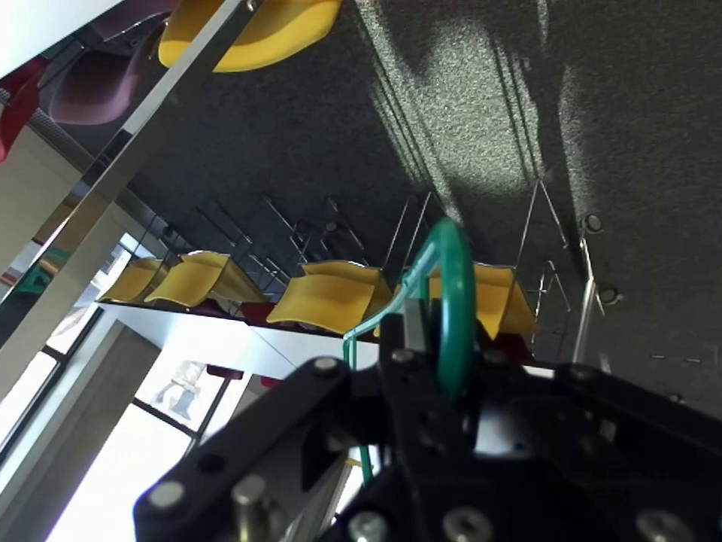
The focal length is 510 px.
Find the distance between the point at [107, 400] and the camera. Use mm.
3678 mm.
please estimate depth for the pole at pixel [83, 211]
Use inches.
16.9 in.
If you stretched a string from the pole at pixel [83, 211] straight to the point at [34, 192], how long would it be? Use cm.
357.4 cm.
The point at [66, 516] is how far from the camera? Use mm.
3818 mm.
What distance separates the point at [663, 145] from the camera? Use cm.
175.5 cm.
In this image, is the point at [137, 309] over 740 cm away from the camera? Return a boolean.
False
